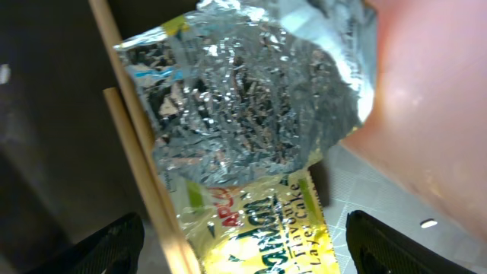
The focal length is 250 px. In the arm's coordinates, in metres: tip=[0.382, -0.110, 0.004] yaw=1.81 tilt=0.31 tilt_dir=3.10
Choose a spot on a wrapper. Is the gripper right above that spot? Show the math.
Wrapper: at (253, 73)
Spot straight below the gripper: (242, 224)
Error right in the image ≈ 0.002 m
Error up in the image ≈ 0.056 m
Image right, in the arm's axes = (cos(yaw), sin(yaw)) = (cos(1.81), sin(1.81)) = (-0.237, 0.972)
Image up, in the arm's axes = (-sin(yaw), cos(yaw)) = (-0.972, -0.237)
Move = error right * image right + error up * image up = 0.002 * (-0.237, 0.972) + 0.056 * (-0.972, -0.237) = (-0.055, -0.011) m
New position = tip + move = (0.382, -0.110) + (-0.055, -0.011) = (0.327, -0.121) m
Length of the move = sqrt((-0.055)^2 + (-0.011)^2) = 0.056 m
Lined up (within 0.02 m)? 0.056 >= 0.02, so no
